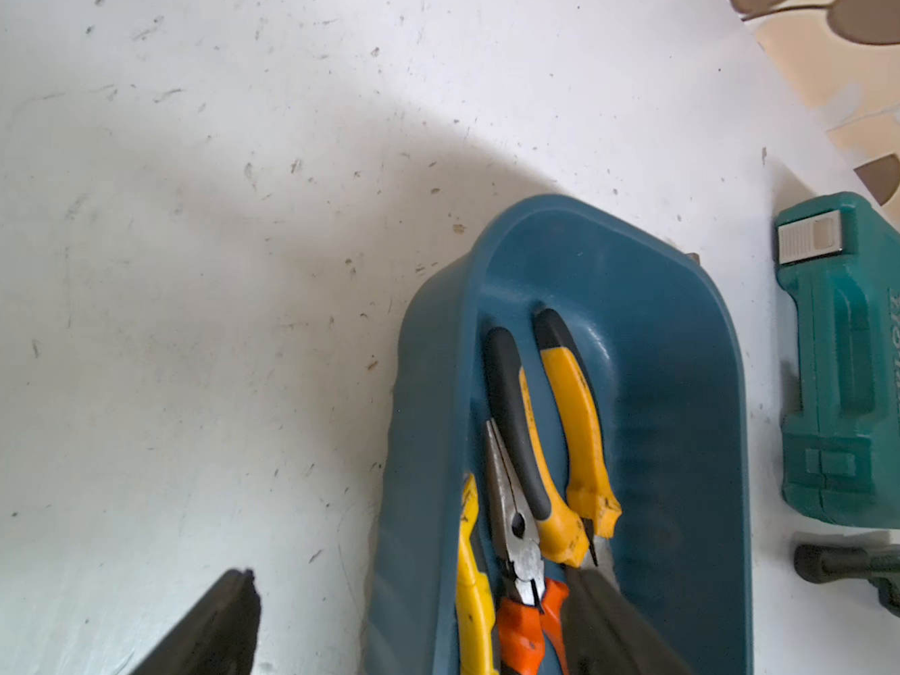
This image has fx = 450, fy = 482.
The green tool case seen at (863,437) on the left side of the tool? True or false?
False
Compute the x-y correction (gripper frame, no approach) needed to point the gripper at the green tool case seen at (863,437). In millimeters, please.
318 millimeters to the right, then 117 millimeters down
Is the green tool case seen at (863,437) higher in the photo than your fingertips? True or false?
True
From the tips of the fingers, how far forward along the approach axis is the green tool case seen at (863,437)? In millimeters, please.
192 millimeters
